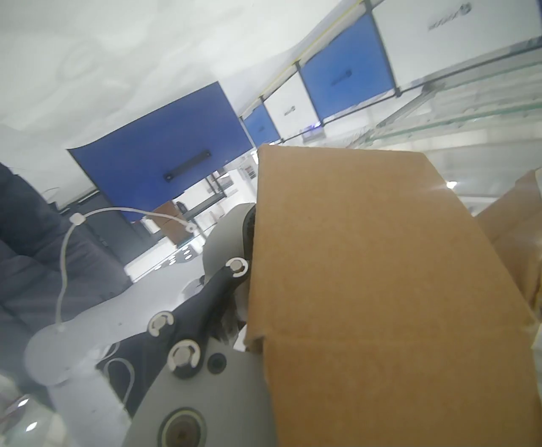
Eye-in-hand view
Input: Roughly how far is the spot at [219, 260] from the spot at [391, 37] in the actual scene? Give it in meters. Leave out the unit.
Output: 3.38
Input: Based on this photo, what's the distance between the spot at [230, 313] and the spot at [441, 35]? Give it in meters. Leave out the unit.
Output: 3.18
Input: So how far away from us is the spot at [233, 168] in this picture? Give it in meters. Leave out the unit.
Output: 6.61
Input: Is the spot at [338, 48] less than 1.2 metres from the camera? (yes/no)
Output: No
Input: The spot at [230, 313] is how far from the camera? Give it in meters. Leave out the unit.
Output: 0.07
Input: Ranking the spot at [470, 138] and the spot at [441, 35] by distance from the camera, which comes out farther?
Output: spot at [470, 138]
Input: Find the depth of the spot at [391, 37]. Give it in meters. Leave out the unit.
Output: 2.18
